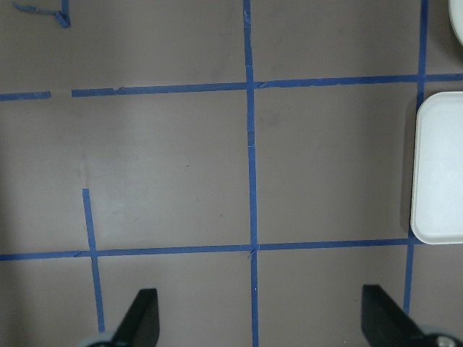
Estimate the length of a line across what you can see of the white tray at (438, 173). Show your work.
Real span ~ 22.1 cm
Opposite edges: (436, 94), (436, 243)
Span in the image = 243 - 94 = 149 px
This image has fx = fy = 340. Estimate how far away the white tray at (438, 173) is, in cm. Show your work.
Depth = focal length * real span / span in the image = 340 * 22.1 / 149 = 50.4 cm
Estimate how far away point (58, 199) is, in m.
0.499
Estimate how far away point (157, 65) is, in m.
0.464
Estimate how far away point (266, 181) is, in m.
0.493
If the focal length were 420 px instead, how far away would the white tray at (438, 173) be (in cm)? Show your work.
Depth = focal length * real span / span in the image = 420 * 22.1 / 149 = 62.3 cm
